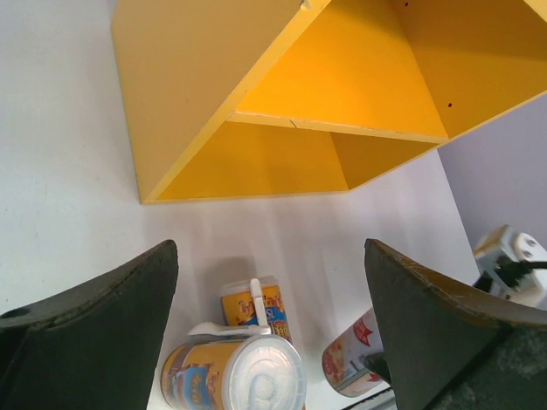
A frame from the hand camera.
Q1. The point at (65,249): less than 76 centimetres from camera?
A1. Yes

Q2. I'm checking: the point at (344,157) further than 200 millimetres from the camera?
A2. Yes

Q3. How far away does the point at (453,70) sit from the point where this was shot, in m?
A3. 0.42 metres

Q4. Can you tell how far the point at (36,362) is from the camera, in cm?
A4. 6 centimetres

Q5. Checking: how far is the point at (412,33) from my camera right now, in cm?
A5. 45 centimetres

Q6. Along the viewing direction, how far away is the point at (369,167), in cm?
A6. 52 centimetres

